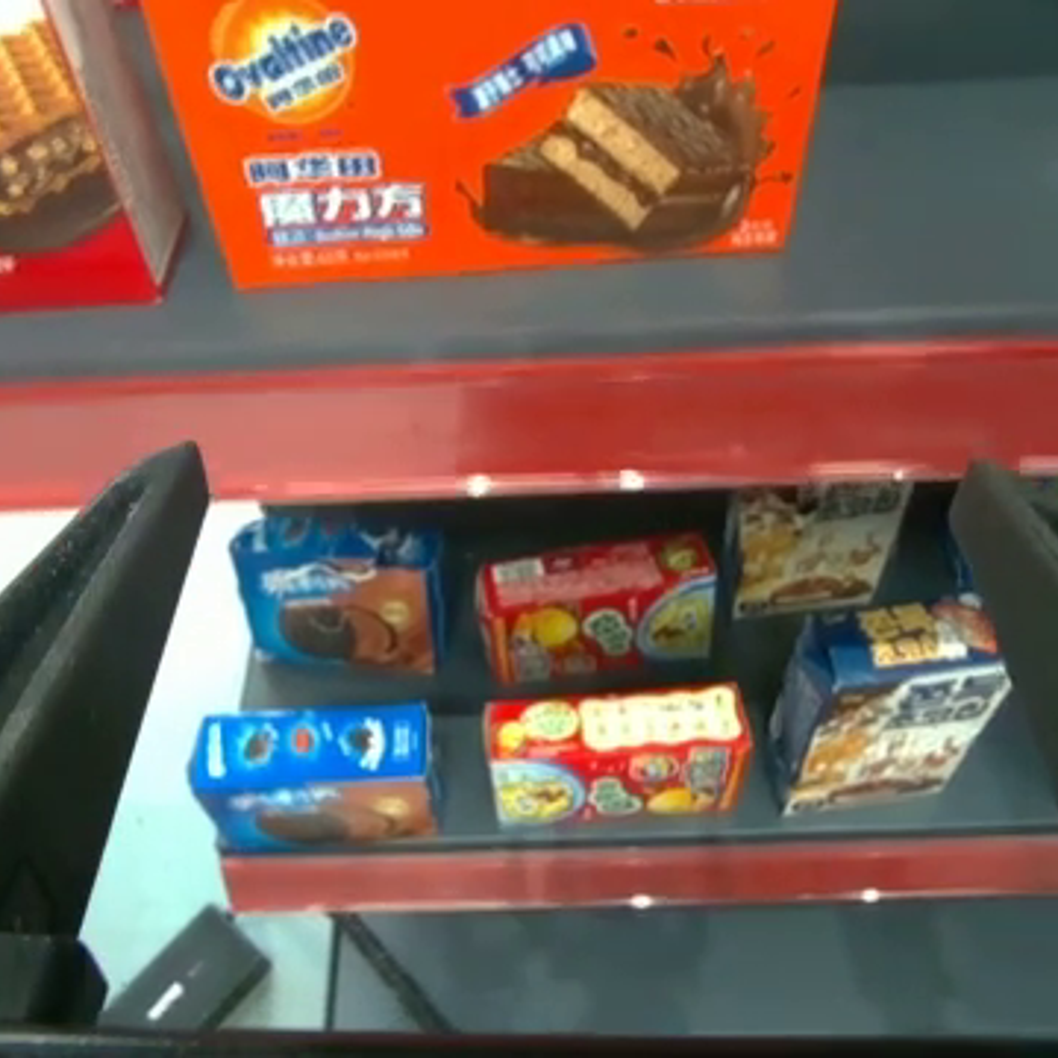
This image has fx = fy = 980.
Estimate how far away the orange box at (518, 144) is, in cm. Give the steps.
Real span: about 16.3 cm
Endpoints: (189, 144), (803, 144)
Span in pixels = 803 - 189 = 614 px
Distance from the camera = focal length * real span / span in pixels = 980 * 16.3 / 614 = 26.0 cm
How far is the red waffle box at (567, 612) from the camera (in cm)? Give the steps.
Real span: about 14.2 cm
Endpoints: (483, 626), (715, 590)
Span in pixels = sqrt((715 - 483)^2 + (626 - 590)^2) = 235 px
Distance from the camera = focal length * real span / span in pixels = 980 * 14.2 / 235 = 59.2 cm
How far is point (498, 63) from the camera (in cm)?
23.9
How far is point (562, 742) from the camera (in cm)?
54.6
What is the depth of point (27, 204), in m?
0.26
